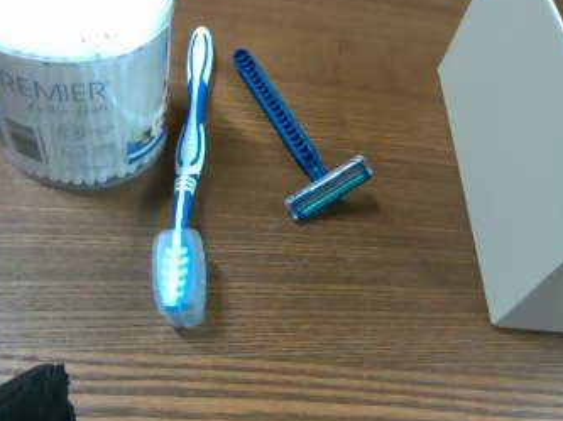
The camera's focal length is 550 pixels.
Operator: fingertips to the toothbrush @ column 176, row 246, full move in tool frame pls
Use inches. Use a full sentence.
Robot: It's 2.4 inches left, 1.5 inches down and 4.4 inches forward in the gripper's frame.
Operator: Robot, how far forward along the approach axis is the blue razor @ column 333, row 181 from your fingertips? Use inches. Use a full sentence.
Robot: Along the gripper's pointing direction, the blue razor @ column 333, row 181 lies ahead of the fingertips by 6.6 inches.
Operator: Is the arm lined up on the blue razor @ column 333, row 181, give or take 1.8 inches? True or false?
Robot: true
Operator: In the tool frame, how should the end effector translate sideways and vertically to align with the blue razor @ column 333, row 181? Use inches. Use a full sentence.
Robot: It's 0.1 inches left and 1.4 inches down in the gripper's frame.
